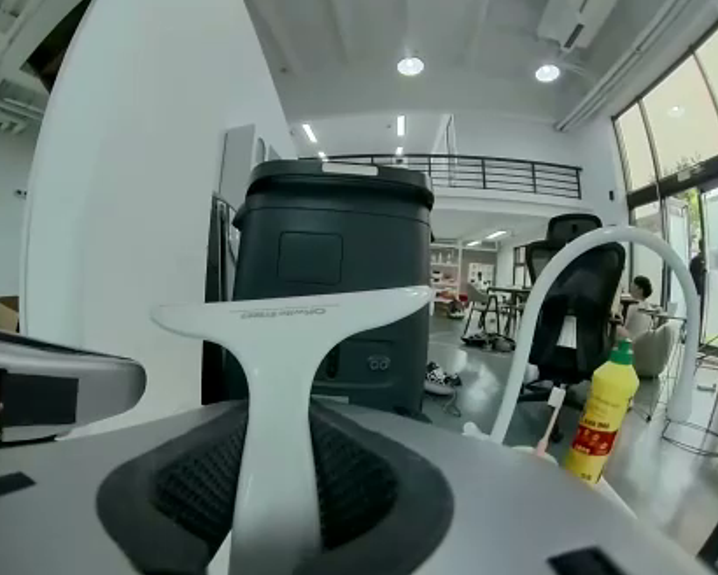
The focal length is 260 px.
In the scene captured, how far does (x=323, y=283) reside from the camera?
64.2 centimetres

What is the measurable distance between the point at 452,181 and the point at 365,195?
238.05 inches

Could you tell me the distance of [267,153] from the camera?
2088 mm

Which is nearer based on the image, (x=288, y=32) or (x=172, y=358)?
(x=172, y=358)

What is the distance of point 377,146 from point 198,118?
6.501m

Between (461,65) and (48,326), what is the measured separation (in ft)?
21.517

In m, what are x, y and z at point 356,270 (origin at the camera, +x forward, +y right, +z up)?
(0.658, -0.006, 0.041)

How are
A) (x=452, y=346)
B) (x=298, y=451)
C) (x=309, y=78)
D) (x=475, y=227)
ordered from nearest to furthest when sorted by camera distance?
(x=298, y=451) → (x=452, y=346) → (x=309, y=78) → (x=475, y=227)

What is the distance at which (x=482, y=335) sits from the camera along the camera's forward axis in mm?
3471

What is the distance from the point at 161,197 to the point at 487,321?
4.532 m

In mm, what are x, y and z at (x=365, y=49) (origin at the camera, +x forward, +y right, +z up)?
(4011, 388, 4420)

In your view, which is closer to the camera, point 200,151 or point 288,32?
point 200,151

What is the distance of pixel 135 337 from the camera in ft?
0.906

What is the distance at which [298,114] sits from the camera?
17.448 feet

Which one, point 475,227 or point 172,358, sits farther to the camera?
point 475,227

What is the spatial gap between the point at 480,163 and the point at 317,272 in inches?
254.37

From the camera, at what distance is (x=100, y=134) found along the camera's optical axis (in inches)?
7.16

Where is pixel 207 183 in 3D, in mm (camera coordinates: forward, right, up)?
(406, -270, 194)

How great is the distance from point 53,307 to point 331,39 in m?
5.784

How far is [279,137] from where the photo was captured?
2.488 m

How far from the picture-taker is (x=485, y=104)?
5.163 metres

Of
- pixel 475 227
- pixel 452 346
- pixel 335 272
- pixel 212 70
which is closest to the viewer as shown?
pixel 212 70

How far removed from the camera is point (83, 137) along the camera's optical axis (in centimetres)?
16.1
